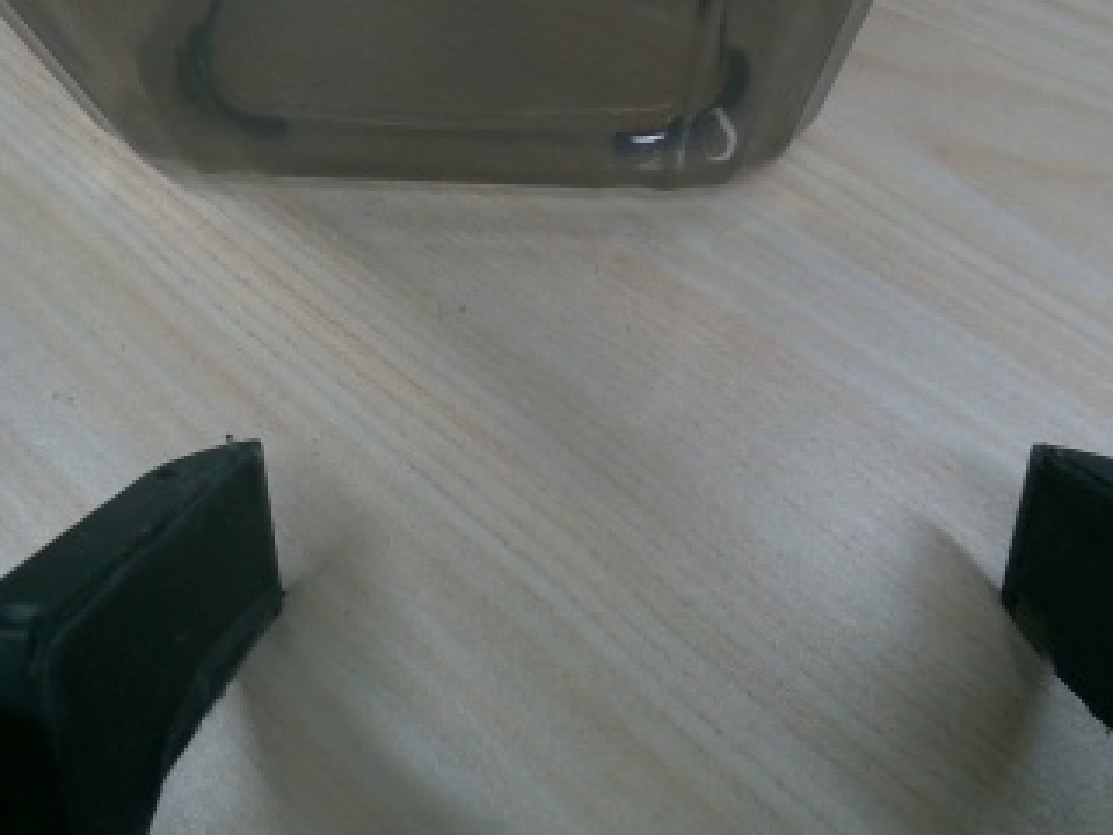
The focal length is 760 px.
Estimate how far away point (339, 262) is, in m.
0.123
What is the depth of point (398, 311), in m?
0.118
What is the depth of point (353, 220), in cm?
12.7
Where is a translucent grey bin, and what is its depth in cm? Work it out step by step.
Pixel: (659, 95)
Edge pixels: (74, 93), (826, 93)
Size in pixels = 826 - 74 = 752 px
True size ≈ 13.9 cm
Distance from the camera = focal length × true size / size in pixels = 760 × 13.9 / 752 = 14.0 cm
